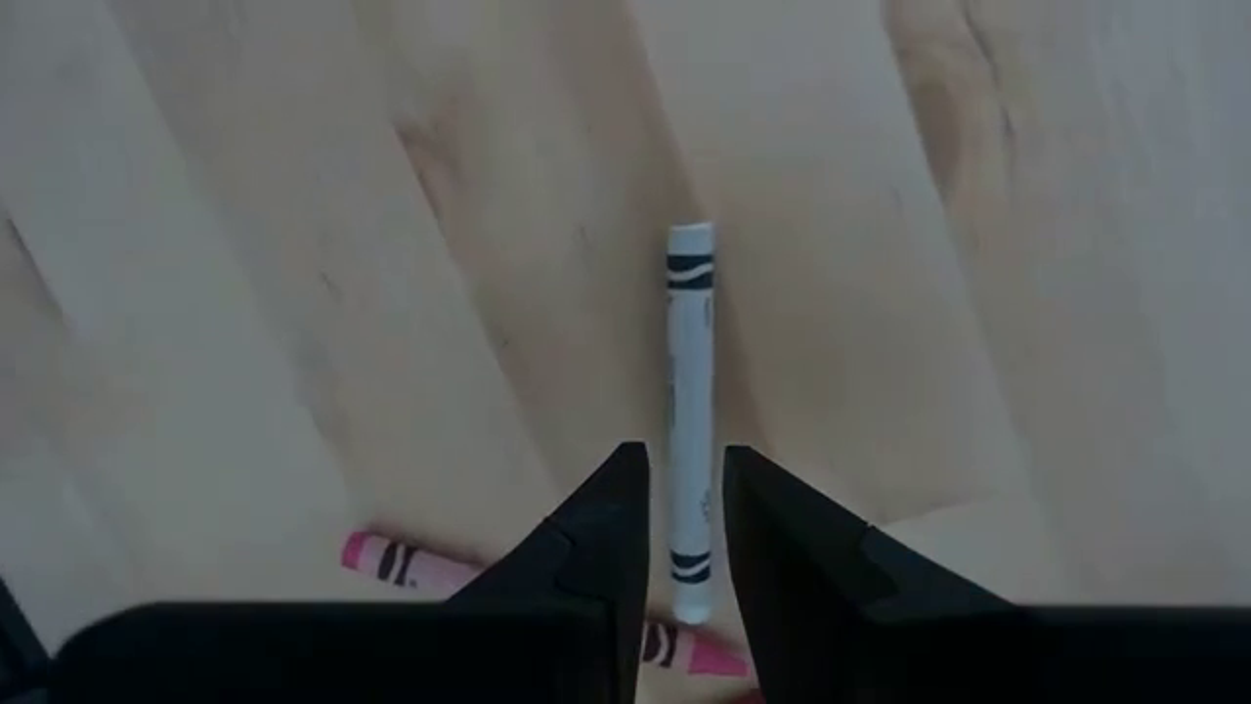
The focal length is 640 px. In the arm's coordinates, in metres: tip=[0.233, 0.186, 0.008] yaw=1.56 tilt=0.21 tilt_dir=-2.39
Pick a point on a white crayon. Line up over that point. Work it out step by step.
White crayon: at (687, 411)
Where the gripper would land: (697, 427)
Offset right in the image ≈ -0.002 m
Offset up in the image ≈ 0.003 m
Image right, in the arm's axes = (cos(yaw), sin(yaw)) = (cos(1.56), sin(1.56)) = (0.011, 1.000)
Image up, in the arm's axes = (-sin(yaw), cos(yaw)) = (-1.000, 0.011)
Move = offset right × image right + offset up × image up = -0.002 × (0.011, 1.000) + 0.003 × (-1.000, 0.011) = (-0.003, -0.002) m
Goal = tip + move = (0.233, 0.186) + (-0.003, -0.002) = (0.230, 0.184) m
Length of the move = √((-0.003)² + (-0.002)²) = 0.004 m
Lined up to begin with (within 0.02 m)? 0.004 < 0.02, so yes
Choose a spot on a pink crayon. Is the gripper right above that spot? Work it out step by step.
Pink crayon: at (411, 570)
Where the gripper would land: (697, 427)
Offset right in the image ≈ -0.062 m
Offset up in the image ≈ -0.035 m
Image right, in the arm's axes = (cos(yaw), sin(yaw)) = (cos(1.56), sin(1.56)) = (0.011, 1.000)
Image up, in the arm's axes = (-sin(yaw), cos(yaw)) = (-1.000, 0.011)
Move = offset right × image right + offset up × image up = -0.062 × (0.011, 1.000) + (-0.035) × (-1.000, 0.011) = (0.034, -0.062) m
Goal = tip + move = (0.233, 0.186) + (0.034, -0.062) = (0.267, 0.124) m
Length of the move = √(0.034² + (-0.062)²) = 0.071 m
Lined up (within 0.02 m)? 0.071 ≥ 0.02, so no
